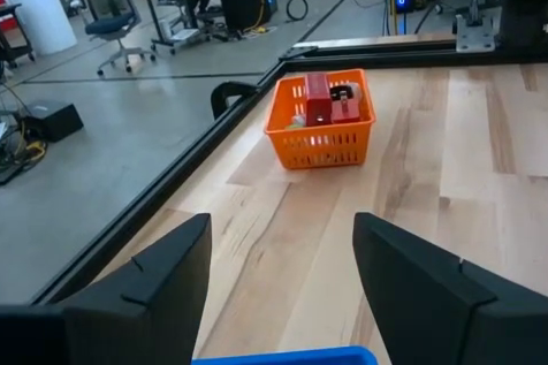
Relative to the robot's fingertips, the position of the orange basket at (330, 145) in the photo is higher.
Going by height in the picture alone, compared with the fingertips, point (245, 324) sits lower.
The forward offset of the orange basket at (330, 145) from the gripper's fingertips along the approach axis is 10.9 inches.
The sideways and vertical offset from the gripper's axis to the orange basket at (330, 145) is 2.8 inches to the right and 2.5 inches down.
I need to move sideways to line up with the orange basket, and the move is 2.8 inches to the right.
